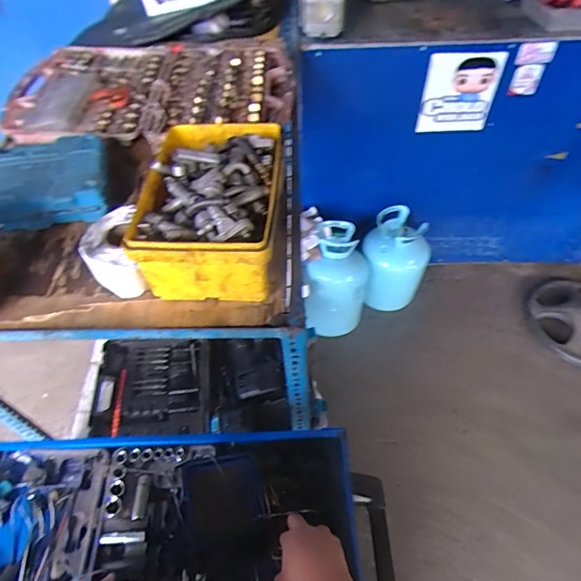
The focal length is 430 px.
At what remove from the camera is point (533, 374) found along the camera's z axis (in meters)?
1.548

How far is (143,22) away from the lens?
1.230 m

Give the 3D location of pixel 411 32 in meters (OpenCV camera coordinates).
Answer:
(0.343, -0.734, 1.224)

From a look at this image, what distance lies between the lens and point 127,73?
3.393 feet

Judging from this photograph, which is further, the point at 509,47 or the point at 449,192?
the point at 449,192

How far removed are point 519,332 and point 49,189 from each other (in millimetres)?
1626

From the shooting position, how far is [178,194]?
2.032 feet

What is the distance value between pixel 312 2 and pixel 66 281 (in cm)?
90.9

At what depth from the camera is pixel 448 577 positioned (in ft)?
3.769

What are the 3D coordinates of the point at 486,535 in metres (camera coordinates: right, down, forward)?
(0.554, 0.694, 1.218)

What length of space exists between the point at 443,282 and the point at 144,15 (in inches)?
56.17

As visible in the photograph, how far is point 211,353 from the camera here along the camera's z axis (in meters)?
1.226

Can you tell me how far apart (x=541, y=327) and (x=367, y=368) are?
703mm

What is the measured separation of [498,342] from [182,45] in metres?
1.460

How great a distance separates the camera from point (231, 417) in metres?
1.080

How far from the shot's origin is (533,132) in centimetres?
136.5

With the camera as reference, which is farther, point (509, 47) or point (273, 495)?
point (509, 47)

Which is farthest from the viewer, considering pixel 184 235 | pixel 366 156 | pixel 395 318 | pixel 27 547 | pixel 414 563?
pixel 395 318

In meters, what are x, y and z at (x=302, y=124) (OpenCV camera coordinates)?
(0.038, -0.529, 1.368)

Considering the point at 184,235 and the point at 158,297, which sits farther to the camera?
the point at 158,297

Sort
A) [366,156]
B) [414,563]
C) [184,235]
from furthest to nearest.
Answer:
[366,156]
[414,563]
[184,235]

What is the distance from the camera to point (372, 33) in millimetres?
1183

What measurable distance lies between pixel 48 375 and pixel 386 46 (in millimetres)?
1555
